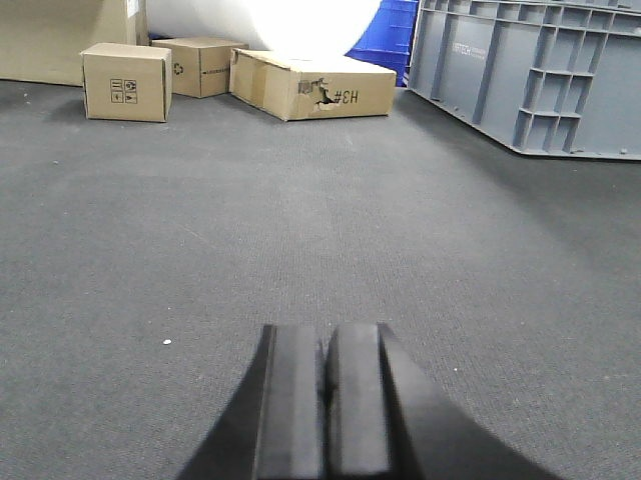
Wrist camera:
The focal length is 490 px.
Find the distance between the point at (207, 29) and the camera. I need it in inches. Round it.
The depth is 43 inches.
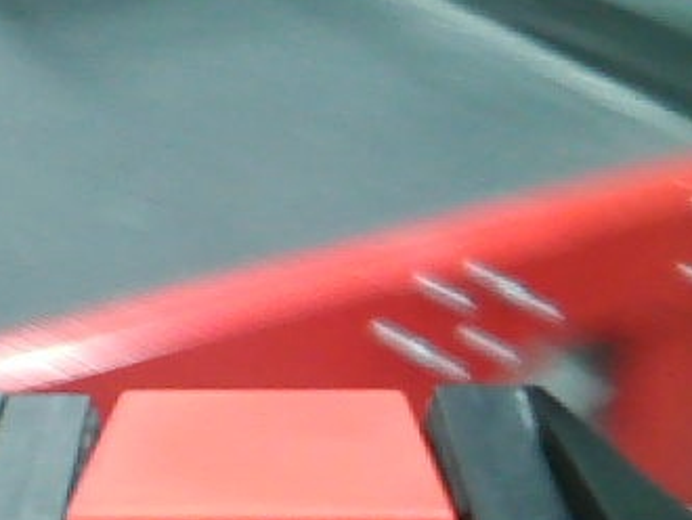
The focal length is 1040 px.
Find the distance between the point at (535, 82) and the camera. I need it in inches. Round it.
The depth is 35 inches.
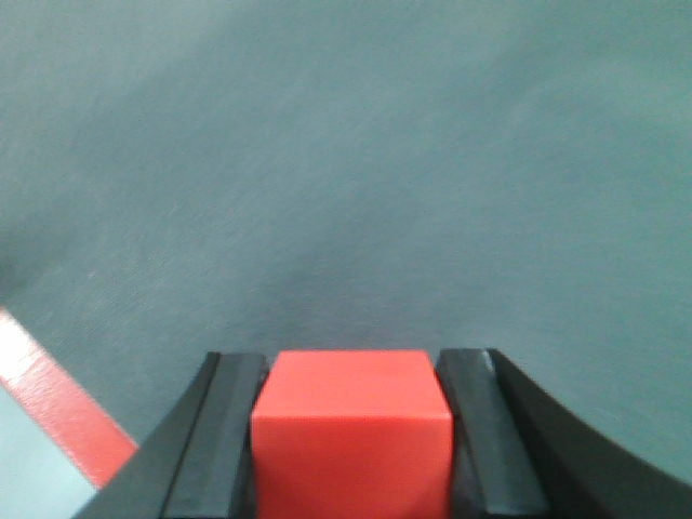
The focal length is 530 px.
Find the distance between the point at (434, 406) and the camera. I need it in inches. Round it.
The depth is 4 inches.
